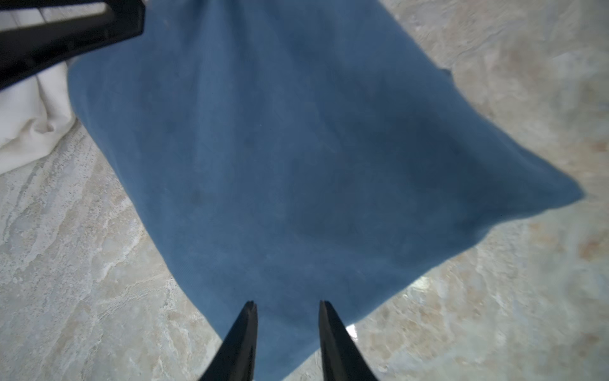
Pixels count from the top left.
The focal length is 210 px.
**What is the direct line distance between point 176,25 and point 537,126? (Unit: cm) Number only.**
26.2

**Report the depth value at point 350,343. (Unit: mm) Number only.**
68

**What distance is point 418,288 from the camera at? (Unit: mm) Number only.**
163

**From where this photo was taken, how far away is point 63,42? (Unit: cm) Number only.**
8.6

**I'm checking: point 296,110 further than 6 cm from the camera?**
yep

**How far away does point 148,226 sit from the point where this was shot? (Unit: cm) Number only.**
18.4

